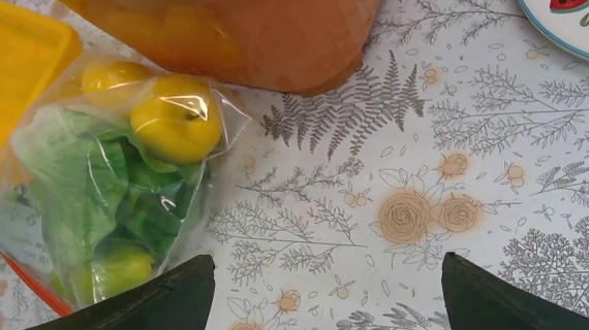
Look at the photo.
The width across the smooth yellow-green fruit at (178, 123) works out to 6.4 cm.
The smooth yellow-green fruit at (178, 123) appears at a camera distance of 32.8 cm.
